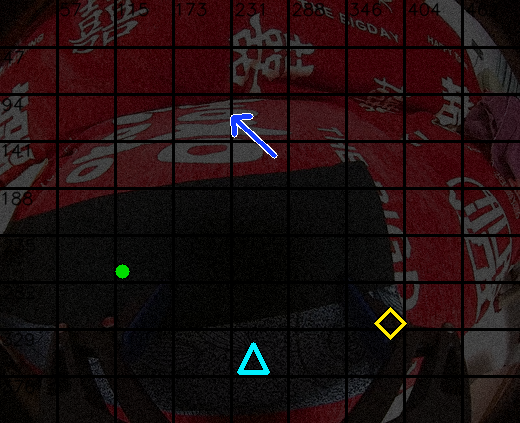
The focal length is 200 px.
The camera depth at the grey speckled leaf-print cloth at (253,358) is 9.2 cm.
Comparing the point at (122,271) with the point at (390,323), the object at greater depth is the point at (122,271).
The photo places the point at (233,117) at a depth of 28.6 cm.
